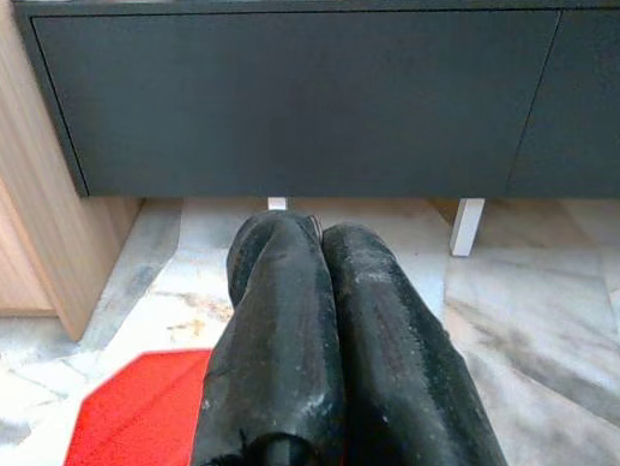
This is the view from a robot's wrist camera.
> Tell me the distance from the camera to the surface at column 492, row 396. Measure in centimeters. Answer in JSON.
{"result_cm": 80.5}
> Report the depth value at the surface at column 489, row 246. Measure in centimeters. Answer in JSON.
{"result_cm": 107.5}
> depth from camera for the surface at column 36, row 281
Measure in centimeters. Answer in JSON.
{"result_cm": 75.8}
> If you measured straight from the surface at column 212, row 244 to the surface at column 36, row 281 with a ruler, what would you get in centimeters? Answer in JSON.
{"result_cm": 39.1}
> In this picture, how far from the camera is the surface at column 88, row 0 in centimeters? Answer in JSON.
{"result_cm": 65.0}
